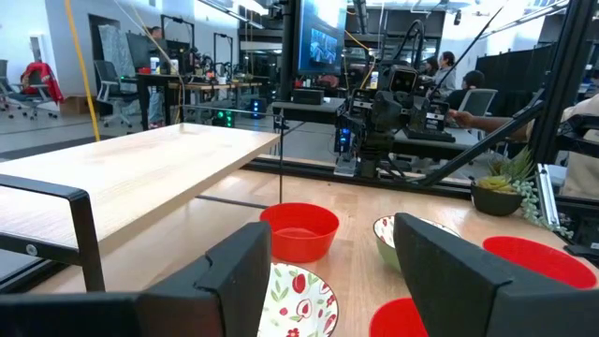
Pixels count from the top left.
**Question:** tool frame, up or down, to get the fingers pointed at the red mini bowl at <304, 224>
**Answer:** Move down.

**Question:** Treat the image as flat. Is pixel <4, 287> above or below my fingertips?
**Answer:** Pixel <4, 287> appears below the fingertips in the image.

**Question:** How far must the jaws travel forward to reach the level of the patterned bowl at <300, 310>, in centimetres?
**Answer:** 14.5 centimetres from the fingertips.

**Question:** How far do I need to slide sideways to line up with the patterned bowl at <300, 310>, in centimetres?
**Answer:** That's 1.2 centimetres to the left.

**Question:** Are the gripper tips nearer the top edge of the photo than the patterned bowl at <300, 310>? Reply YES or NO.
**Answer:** YES.

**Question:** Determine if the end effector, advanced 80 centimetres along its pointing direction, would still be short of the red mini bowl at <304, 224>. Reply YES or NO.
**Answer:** NO

